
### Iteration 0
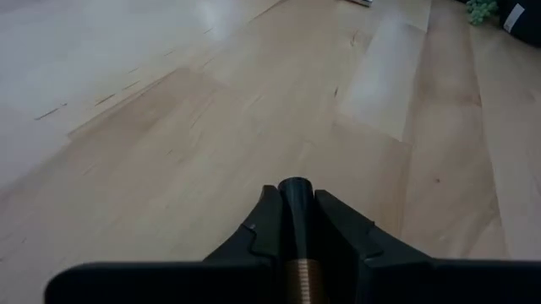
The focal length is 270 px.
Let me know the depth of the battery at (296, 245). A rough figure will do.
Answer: 8cm
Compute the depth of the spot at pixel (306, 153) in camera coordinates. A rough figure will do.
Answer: 10cm

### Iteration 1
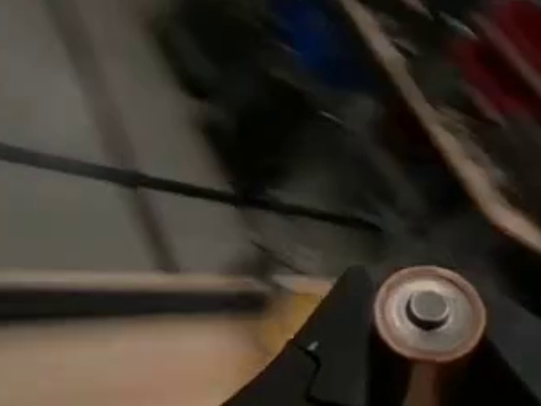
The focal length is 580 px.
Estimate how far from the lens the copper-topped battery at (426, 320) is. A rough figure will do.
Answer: 8cm
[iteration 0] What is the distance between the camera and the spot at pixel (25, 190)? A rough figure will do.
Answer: 8cm
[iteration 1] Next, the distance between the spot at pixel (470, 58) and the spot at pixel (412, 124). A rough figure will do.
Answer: 65cm
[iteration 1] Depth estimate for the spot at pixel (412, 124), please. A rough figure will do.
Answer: 321cm
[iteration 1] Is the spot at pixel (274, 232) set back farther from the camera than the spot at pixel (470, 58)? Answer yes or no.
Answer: No
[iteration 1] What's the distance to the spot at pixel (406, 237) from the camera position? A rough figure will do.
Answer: 306cm
